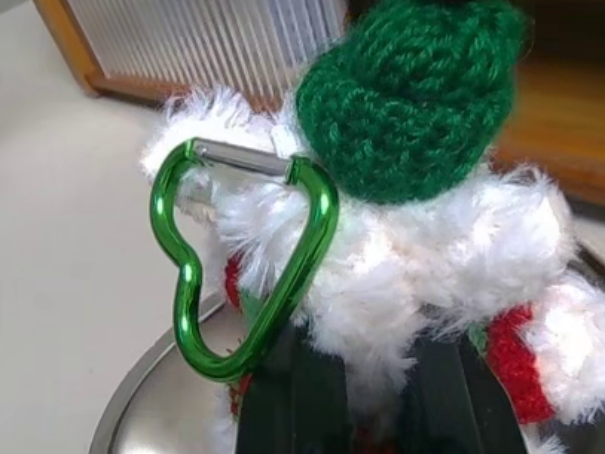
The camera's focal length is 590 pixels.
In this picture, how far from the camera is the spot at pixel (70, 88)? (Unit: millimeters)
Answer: The camera is 488 mm from the spot at pixel (70, 88).
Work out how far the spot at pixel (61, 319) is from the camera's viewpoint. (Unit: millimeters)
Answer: 262 mm from the camera.
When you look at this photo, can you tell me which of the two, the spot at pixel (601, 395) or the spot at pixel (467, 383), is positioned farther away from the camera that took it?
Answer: That would be the spot at pixel (601, 395).
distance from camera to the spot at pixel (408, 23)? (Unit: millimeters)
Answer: Roughly 78 mm from the viewpoint.
